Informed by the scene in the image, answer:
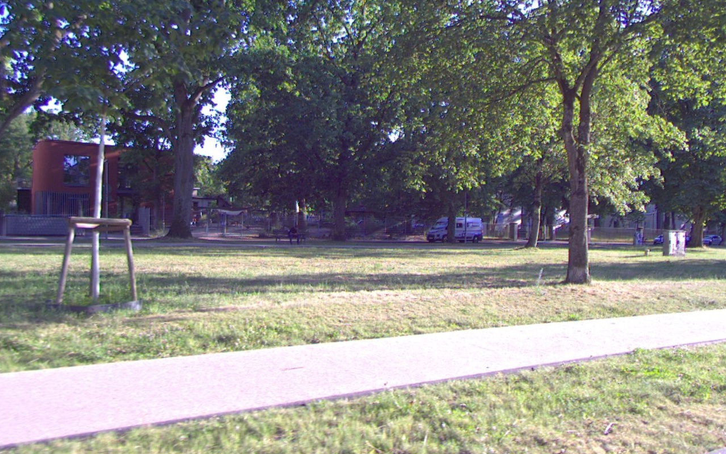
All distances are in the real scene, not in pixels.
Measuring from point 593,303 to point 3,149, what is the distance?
284 feet

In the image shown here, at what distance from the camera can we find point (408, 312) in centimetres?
783

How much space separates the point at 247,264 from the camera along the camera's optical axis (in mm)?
13879

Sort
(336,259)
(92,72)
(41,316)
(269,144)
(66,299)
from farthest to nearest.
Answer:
(269,144) → (336,259) → (92,72) → (66,299) → (41,316)

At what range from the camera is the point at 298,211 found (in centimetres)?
5312

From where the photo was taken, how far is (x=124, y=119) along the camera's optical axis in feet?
108

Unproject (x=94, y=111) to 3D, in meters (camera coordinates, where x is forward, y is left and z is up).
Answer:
(7.11, 3.50, 1.45)

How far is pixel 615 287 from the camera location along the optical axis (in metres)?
11.6

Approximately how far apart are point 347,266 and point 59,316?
28.4 feet

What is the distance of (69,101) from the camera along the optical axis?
6.07 m

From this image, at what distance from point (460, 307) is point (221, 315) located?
11.7 ft

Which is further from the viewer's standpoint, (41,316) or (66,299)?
(66,299)

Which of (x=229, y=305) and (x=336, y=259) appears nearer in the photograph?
(x=229, y=305)

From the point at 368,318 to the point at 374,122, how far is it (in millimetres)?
23522

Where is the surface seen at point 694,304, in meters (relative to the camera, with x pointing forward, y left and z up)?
(10.79, -6.13, -1.38)

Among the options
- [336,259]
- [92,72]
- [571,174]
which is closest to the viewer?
[92,72]

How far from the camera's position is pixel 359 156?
1245 inches

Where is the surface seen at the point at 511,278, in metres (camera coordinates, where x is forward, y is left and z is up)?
(12.24, -3.16, -1.06)

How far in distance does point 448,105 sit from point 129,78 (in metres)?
6.63

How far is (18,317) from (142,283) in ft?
9.75

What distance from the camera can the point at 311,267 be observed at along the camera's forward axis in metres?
13.2

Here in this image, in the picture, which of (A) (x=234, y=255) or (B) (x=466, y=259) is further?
(B) (x=466, y=259)

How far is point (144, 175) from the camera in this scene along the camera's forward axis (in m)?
51.7
